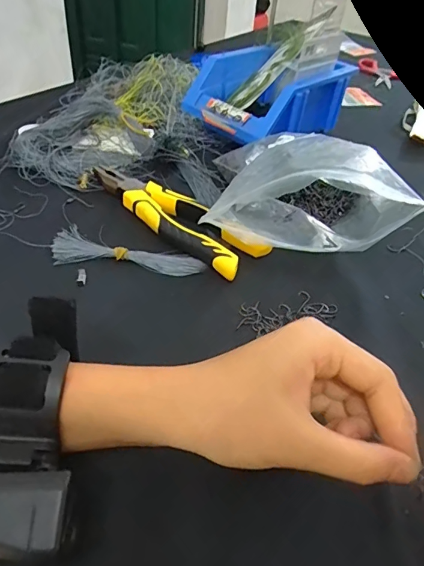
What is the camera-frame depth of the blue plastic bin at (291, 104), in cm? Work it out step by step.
Edges: (193, 80), (339, 114)
Real size across the view ≈ 18.2 cm
Apparent size = √((339 − 193)² + (114 − 80)²) = 150 px
Focal length ≈ 430 px
Distance from the camera = focal length × real size ÷ apparent size = 430 × 18.2 ÷ 150 = 52.2 cm
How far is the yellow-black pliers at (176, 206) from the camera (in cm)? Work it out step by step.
Edges: (93, 168), (238, 258)
Real size across the view ≈ 15.1 cm
Apparent size = √((238 − 93)² + (258 − 168)²) = 171 px
Distance from the camera = focal length × real size ÷ apparent size = 430 × 15.1 ÷ 171 = 38.0 cm
